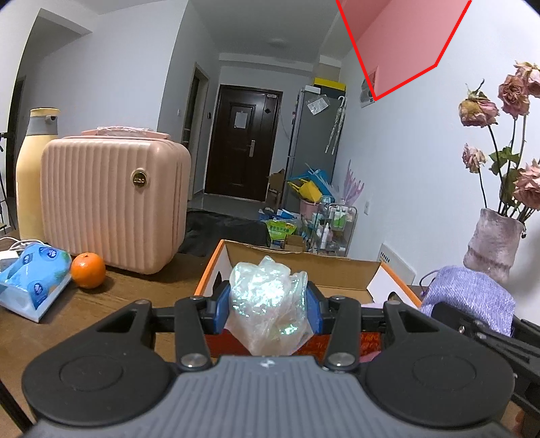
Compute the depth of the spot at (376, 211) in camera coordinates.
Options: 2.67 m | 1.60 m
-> 1.60 m
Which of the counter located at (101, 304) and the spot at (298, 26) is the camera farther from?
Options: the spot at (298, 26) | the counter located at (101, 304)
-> the spot at (298, 26)
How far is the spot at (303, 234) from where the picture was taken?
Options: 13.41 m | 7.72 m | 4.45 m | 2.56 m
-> 2.56 m
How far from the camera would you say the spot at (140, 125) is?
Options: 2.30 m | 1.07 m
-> 2.30 m
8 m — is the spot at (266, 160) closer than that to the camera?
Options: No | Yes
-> Yes
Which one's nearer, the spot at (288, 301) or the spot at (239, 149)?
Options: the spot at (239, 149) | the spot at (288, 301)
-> the spot at (288, 301)
